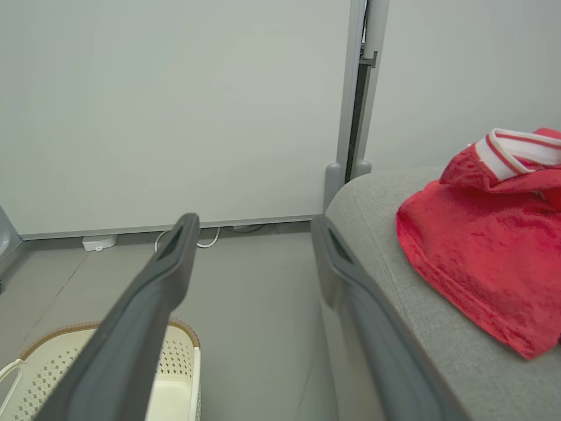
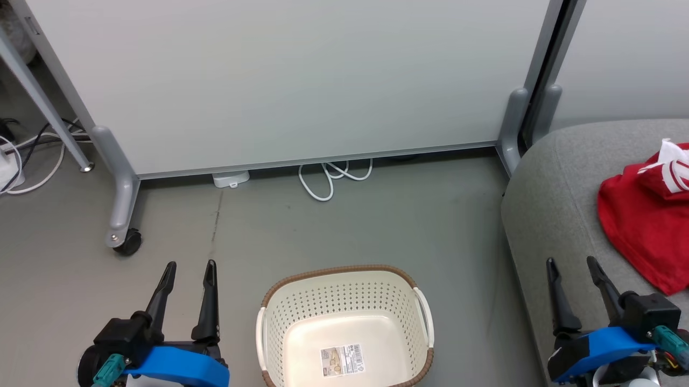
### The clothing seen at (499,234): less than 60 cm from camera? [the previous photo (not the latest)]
yes

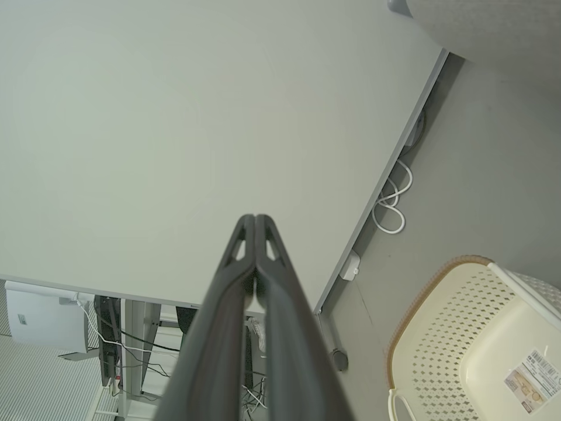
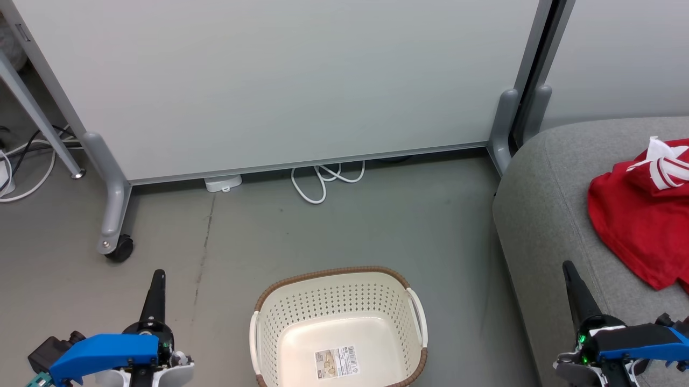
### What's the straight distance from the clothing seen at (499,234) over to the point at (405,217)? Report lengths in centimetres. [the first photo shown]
About 8.7 cm, straight-line.

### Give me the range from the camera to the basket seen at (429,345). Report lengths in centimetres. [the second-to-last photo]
Its depth is about 52.1 cm.

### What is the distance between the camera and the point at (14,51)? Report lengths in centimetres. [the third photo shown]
The depth is 51.7 cm.

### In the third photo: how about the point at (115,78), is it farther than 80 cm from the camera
no

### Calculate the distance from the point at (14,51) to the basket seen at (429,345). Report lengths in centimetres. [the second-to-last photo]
Close to 99.0 cm.

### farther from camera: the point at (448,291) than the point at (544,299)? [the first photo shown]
yes

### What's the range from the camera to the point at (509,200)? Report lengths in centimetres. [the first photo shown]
I'd say 25.9 cm.

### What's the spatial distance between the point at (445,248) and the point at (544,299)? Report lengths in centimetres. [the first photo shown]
Around 7.6 cm, point to point.

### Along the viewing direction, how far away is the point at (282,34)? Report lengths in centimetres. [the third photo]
58.2 cm.

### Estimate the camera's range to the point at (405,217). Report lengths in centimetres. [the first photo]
Around 32.5 cm.

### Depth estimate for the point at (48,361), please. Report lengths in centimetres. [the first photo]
Close to 43.4 cm.

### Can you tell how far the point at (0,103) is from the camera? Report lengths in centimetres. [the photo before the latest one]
It's roughly 55.9 cm from the lens.

